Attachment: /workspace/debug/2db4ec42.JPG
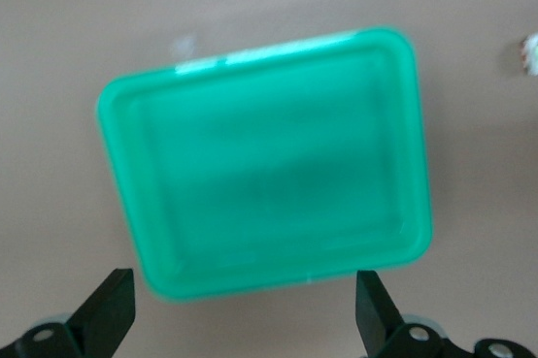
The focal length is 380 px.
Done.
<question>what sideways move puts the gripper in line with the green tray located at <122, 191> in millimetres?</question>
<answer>left 146 mm</answer>
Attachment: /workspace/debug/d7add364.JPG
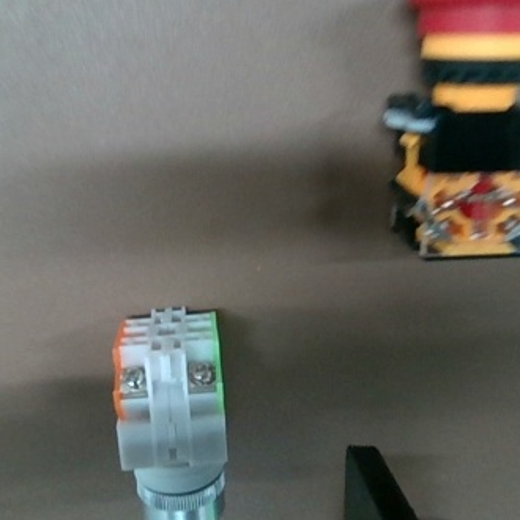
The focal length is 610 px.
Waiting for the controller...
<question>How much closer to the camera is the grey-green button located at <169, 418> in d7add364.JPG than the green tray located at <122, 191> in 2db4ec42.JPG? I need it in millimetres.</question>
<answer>237 mm</answer>
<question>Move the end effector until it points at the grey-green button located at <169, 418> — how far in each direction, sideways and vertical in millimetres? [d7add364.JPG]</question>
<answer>right 1 mm, then up 12 mm</answer>
